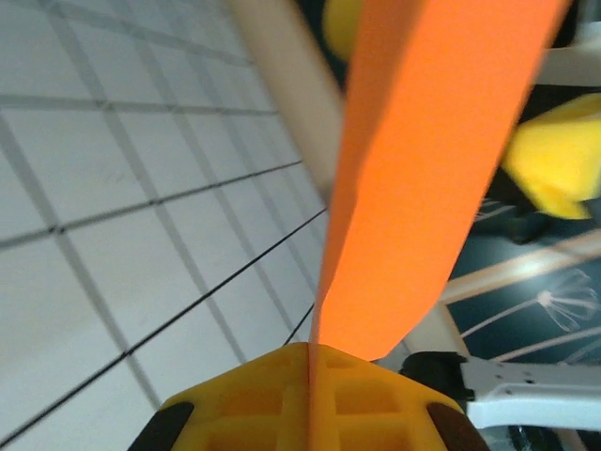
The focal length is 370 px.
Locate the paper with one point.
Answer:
(423, 169)

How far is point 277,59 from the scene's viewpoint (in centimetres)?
72.7

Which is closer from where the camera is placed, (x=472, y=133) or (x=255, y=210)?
(x=472, y=133)

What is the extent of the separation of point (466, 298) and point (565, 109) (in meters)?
0.620

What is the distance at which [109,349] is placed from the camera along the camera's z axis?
25.5 centimetres

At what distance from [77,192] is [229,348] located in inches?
7.45

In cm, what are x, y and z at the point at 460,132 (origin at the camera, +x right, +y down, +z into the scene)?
(4.8, -2.8, 11.0)

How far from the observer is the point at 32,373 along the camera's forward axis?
0.212 meters

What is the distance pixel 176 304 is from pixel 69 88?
0.206m

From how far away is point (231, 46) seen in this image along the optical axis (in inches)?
25.35

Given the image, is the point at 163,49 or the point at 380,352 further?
the point at 163,49

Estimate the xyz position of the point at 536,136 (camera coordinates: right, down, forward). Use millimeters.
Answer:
(92, -35, 143)

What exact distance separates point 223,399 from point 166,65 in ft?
1.555

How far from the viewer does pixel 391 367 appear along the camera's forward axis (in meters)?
0.678

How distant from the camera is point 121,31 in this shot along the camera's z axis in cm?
40.5

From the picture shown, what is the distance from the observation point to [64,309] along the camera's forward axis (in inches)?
9.49

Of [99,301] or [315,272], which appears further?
[315,272]

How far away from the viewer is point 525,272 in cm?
65.9
